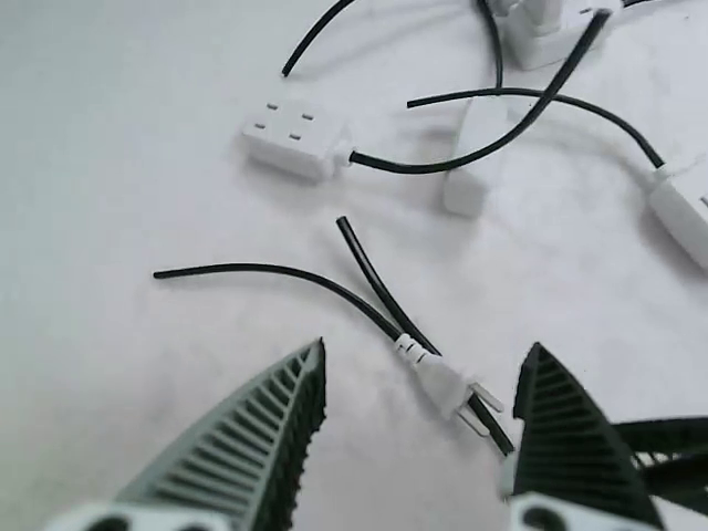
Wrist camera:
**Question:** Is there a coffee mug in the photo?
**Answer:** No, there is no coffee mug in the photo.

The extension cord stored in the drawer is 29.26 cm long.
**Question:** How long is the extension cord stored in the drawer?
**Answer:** 29.26 cm

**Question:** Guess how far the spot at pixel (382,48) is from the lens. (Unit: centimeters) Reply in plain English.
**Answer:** Roughly 28.3 centimeters from the viewpoint.

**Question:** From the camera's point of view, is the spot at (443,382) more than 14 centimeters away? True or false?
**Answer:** true

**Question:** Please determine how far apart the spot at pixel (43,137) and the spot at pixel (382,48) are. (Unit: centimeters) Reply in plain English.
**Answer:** 20.1 centimeters

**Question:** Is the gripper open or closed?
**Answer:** The gripper is open.

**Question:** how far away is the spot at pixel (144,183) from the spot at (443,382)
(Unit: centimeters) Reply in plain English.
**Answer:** About 18.8 centimeters, straight-line.

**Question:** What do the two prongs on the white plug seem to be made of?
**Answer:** Shiny metal

